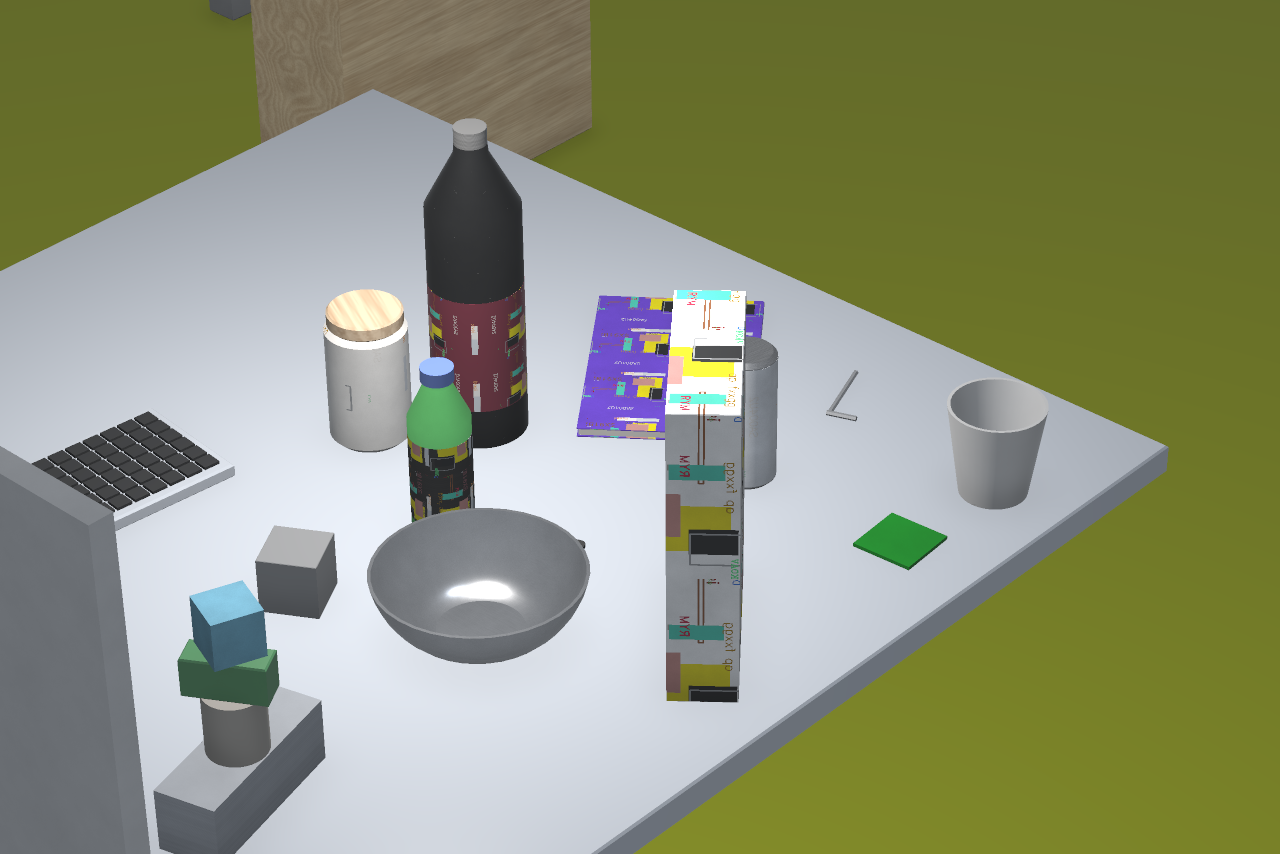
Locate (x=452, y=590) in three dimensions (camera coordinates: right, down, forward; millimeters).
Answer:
(-161, 141, 3038)

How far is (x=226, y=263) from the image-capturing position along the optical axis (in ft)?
11.537

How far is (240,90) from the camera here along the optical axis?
535.5 cm

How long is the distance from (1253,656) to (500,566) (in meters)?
1.400

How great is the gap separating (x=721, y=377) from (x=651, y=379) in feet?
1.675

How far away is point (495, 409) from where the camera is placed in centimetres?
321.6

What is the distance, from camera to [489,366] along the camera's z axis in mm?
3189

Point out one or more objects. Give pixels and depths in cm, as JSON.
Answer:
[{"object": "block", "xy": [228, 625], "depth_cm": 269.3}, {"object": "cup", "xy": [995, 439], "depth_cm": 309.3}]

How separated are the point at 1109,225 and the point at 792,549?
2.008 meters

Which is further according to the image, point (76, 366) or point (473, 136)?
point (76, 366)

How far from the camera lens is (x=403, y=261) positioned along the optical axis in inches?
138.47

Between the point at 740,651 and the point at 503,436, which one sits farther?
the point at 503,436

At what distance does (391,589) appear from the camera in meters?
3.000

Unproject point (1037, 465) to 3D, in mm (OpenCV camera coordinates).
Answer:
(361, 35, 3207)

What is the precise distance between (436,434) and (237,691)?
40.1cm

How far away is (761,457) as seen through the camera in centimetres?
315.7

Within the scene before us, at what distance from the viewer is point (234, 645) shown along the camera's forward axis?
270.5 cm
